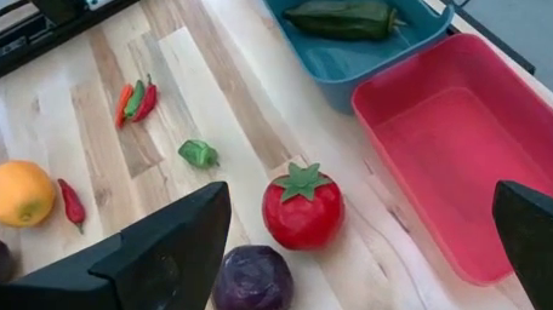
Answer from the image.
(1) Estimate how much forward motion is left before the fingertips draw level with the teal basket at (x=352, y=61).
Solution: 0.345 m
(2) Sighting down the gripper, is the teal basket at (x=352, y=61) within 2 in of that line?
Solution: yep
